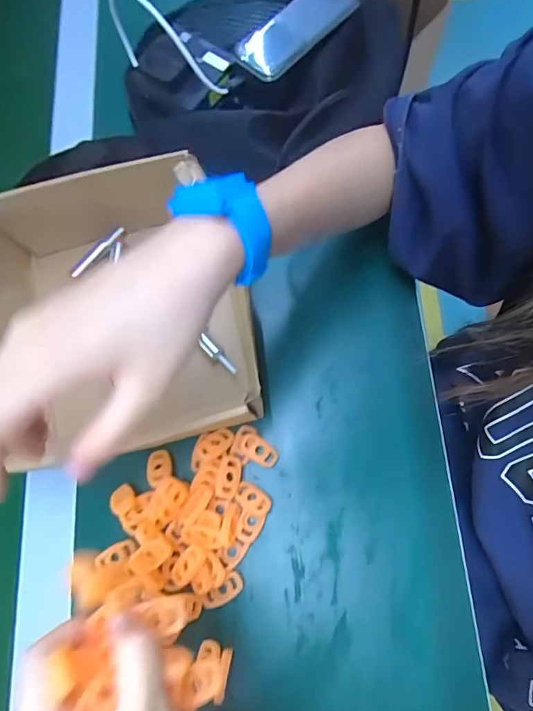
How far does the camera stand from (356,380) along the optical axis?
344mm

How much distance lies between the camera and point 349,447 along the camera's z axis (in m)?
0.329

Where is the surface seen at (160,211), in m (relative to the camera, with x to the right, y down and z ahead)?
(-0.093, -0.126, 0.397)

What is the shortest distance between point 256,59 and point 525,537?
0.454m

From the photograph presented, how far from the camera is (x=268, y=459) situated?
32.3cm

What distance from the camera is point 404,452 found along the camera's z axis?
0.320 metres

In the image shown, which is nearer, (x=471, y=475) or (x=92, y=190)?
(x=471, y=475)

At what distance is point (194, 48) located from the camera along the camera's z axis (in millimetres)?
424

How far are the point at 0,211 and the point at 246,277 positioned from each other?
24.8 cm

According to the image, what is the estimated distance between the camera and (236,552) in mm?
304

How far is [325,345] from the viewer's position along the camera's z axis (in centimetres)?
35.2

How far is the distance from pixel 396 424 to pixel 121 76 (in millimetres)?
403

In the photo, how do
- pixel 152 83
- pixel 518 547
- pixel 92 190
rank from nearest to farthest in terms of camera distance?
pixel 518 547
pixel 92 190
pixel 152 83

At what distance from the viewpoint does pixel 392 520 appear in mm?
302

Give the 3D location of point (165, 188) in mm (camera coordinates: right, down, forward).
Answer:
(-83, -138, 373)

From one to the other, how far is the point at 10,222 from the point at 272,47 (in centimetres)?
27.0

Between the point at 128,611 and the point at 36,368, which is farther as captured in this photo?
the point at 128,611

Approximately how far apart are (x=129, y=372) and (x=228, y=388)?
16.3 centimetres

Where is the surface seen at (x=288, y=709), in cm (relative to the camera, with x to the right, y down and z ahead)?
(1.5, 24.5, 26.0)

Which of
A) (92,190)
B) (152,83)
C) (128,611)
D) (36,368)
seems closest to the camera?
(36,368)

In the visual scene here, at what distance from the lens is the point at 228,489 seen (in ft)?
1.012

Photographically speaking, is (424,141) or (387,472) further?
(387,472)

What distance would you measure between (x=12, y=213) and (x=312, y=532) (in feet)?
1.133
